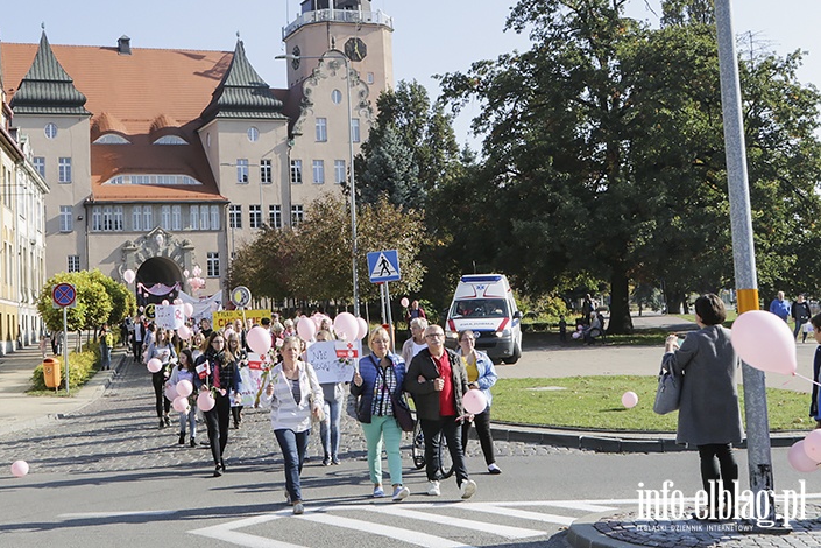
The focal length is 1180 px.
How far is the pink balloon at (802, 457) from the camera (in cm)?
749.6
